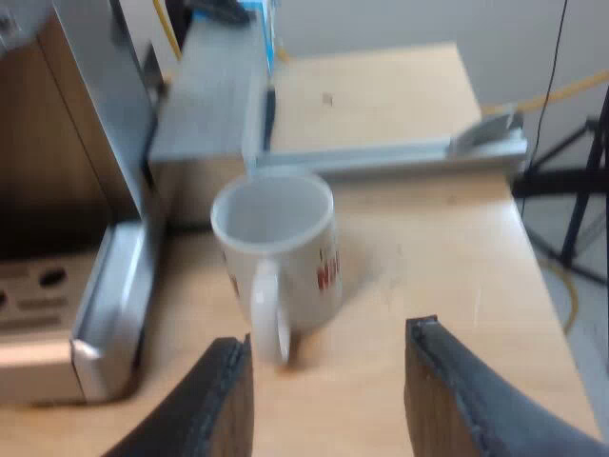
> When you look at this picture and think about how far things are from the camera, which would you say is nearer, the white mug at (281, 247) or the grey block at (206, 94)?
the white mug
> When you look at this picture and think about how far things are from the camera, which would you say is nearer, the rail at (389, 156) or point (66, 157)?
point (66, 157)
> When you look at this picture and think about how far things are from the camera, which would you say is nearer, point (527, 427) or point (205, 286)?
point (527, 427)
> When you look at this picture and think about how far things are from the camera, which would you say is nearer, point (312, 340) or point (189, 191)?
point (312, 340)
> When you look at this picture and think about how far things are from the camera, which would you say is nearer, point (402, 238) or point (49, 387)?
point (49, 387)
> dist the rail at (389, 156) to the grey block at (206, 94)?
176 mm
